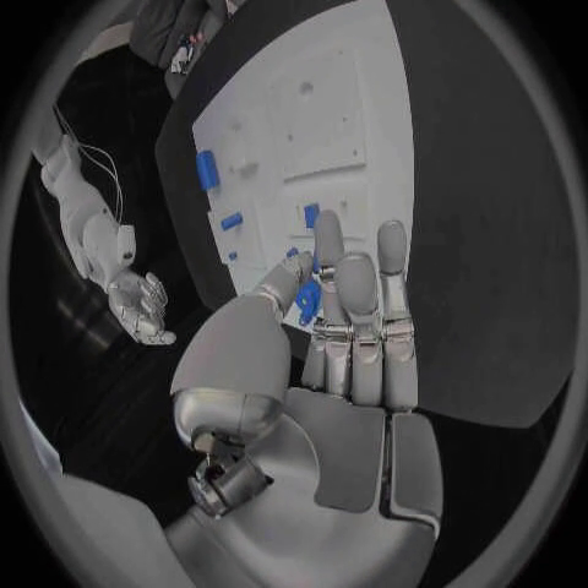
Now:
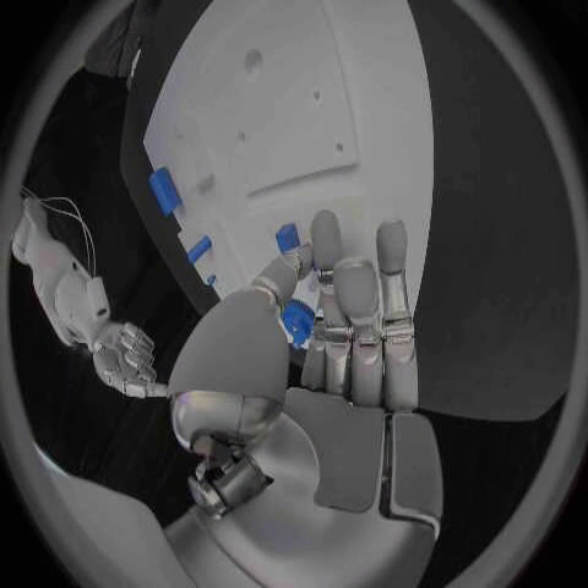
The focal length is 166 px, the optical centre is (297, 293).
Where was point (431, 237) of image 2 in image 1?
[415, 218]
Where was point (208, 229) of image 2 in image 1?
[242, 206]
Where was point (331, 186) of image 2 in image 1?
[347, 179]
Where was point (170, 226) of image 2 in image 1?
[199, 207]
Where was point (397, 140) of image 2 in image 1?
[391, 151]
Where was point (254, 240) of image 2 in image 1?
[281, 219]
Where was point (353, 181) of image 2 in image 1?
[362, 177]
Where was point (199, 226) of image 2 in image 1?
[233, 203]
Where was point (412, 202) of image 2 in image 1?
[400, 192]
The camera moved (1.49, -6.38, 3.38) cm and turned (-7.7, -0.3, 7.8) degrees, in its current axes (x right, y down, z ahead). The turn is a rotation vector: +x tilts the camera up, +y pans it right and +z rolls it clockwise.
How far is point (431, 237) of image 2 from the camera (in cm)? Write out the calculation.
Same point in image 1: (415, 218)
Lens distortion: too large to triangulate
Estimated depth ≈ 9.4 cm
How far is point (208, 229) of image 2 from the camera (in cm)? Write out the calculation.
Same point in image 1: (242, 206)
Lens distortion: too large to triangulate
Estimated depth ≈ 20.6 cm
